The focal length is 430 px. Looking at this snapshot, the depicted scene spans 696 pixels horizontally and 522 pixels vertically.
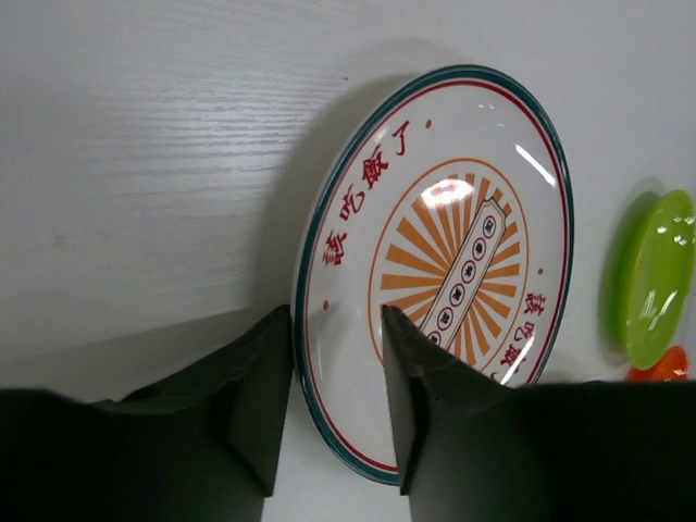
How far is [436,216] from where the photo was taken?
6.79 inches

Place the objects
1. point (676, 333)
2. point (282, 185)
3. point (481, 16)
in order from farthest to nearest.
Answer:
point (676, 333), point (481, 16), point (282, 185)

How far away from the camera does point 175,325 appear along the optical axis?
0.407 ft

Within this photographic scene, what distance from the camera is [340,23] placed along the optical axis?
140 millimetres

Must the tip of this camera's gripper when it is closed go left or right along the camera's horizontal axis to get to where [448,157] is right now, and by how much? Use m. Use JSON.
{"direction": "right", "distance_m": 0.045}

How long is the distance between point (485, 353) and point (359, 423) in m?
0.08

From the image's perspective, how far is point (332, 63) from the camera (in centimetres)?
14.0

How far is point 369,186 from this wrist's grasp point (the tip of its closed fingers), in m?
0.05

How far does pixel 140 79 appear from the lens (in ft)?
0.35

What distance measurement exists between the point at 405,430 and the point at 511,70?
0.595 feet

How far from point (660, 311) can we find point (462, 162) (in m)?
0.32

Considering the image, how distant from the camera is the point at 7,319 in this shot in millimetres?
100

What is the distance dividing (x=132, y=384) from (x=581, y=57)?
0.883ft

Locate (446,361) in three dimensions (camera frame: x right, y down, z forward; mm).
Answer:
(21, 20, 92)

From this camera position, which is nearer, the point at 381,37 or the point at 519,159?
the point at 381,37

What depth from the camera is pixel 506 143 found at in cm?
18.7

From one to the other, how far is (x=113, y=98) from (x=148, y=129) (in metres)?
0.01

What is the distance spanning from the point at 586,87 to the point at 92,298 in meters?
0.27

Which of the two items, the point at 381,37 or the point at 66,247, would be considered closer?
the point at 66,247

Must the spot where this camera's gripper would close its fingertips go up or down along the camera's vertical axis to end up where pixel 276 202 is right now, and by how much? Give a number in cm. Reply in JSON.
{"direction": "up", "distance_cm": 3.7}

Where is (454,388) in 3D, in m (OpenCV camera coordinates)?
(0.018, 0.021, 0.075)

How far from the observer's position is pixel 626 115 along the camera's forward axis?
0.28 metres

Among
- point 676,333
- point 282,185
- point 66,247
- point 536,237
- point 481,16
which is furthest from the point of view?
point 676,333

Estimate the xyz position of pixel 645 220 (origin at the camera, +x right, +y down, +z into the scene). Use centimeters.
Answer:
(21.9, -3.5, 31.4)

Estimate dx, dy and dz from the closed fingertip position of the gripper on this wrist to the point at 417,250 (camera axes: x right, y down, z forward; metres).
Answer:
(0.032, -0.023, 0.020)

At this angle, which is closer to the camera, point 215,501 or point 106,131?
point 215,501

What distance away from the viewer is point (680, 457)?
0.03m
